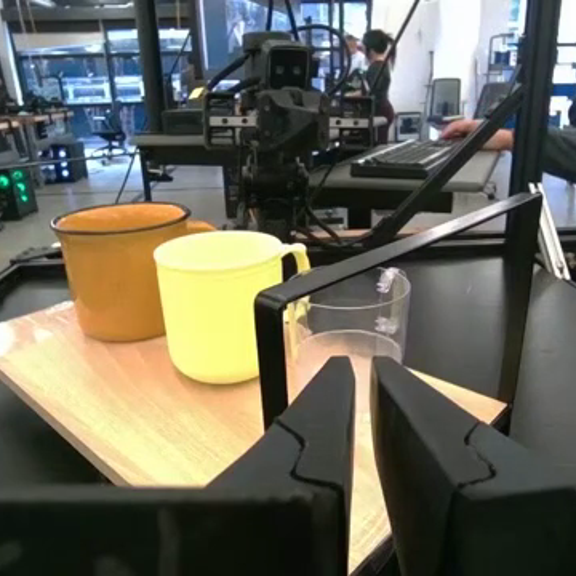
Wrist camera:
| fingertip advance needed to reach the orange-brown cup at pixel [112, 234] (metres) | 0.292 |
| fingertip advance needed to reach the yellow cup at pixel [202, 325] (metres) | 0.216 |
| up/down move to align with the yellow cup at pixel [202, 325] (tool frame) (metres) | down: 0.081 |
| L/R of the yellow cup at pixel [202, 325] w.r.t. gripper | left |
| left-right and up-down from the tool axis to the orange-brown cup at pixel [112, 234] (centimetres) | left: 16.6, down: 3.8 |
